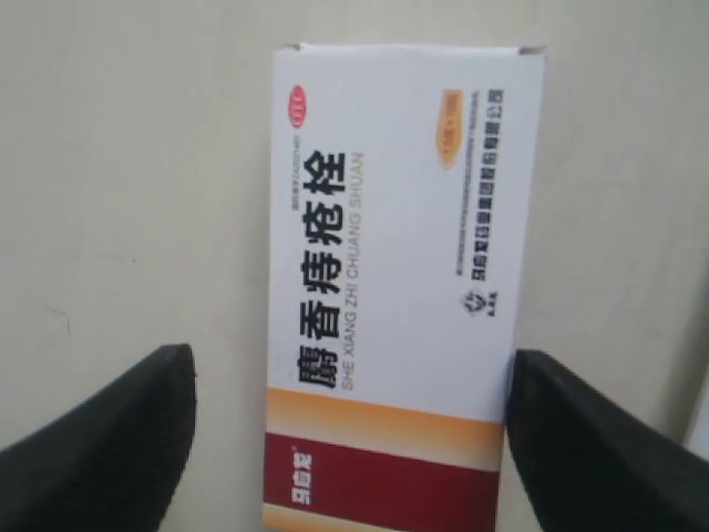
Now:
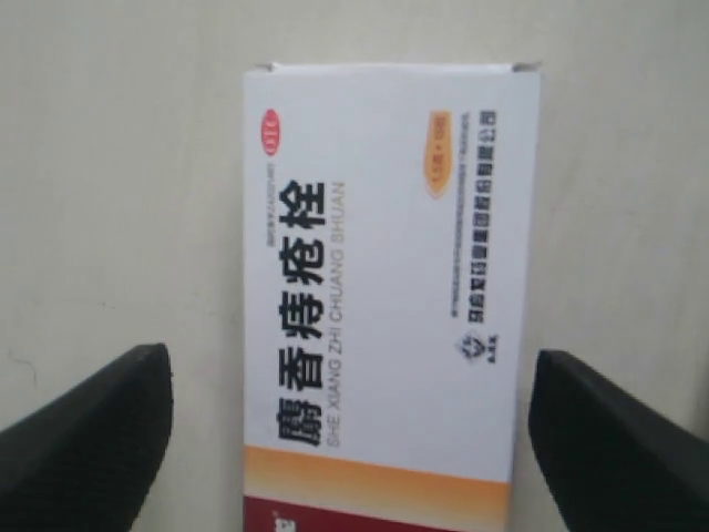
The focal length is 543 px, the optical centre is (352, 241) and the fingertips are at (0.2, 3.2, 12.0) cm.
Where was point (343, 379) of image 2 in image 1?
[358, 329]
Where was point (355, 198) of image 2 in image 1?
[372, 168]
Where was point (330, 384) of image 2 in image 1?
[346, 333]
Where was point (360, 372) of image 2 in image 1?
[373, 324]
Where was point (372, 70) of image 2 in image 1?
[391, 51]
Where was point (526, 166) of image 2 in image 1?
[529, 141]
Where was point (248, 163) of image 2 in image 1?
[275, 134]
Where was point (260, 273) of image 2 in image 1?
[285, 234]
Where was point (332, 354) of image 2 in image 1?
[348, 307]
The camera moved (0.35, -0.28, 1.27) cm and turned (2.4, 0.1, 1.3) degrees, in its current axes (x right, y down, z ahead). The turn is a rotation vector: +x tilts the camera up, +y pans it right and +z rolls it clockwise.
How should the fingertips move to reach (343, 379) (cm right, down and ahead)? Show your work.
Same point in image 1: (358, 329)
Lens distortion: small
Corrected for the turn = (358, 329) rotated by (-2.4, -0.1, -1.3) degrees = (359, 352)
Parallax in y = 352 − 379 = -27 px
Pixels from centre = 352 − 241 = 111 px
Depth = (focal length × move down − pixels from centre × move ahead) ÷ parallax = (543 × (-0.28) − 111 × 1.27) ÷ (-27) = (-152.04 − 140.97) ÷ (-27) = -293.01 ÷ (-27) = 10.9 cm
Right of the camera = (x − centre x) × depth ÷ focal length = (343 − 352) × 10.9 ÷ 543 = -0.2 cm
Down from the camera = (y − centre y) × depth ÷ focal length = (379 − 241) × 10.9 ÷ 543 = 2.8 cm
From the fingertips = (right, down, depth) − fingertips = (-0.2, 2.8, 10.9) − (0.2, 3.2, 12.0) = (-0.4, -0.4, -1.1) cm
Between the fingers? yes
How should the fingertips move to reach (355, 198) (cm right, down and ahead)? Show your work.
Same point in image 1: (372, 168)
Lens distortion: small
Corrected for the turn = (372, 168) rotated by (-2.4, -0.1, -1.3) degrees = (370, 191)
Parallax in x = 370 − 355 = 15 px
Pixels from centre = 370 − 352 = 18 px
Depth = (focal length × move right − pixels from centre × move ahead) ÷ parallax = (543 × 0.35 − 18 × 1.27) ÷ 15 = (190.05 − 22.86) ÷ 15 = 167.19 ÷ 15 = 11.1 cm
Right of the camera = (x − centre x) × depth ÷ focal length = (355 − 352) × 11.1 ÷ 543 = 0.1 cm
Down from the camera = (y − centre y) × depth ÷ focal length = (198 − 241) × 11.1 ÷ 543 = -0.9 cm
From the fingertips = (right, down, depth) − fingertips = (0.1, -0.9, 11.1) − (0.2, 3.2, 12.0) = (-0.1, -4.1, -0.9) cm
Between the fingers? no
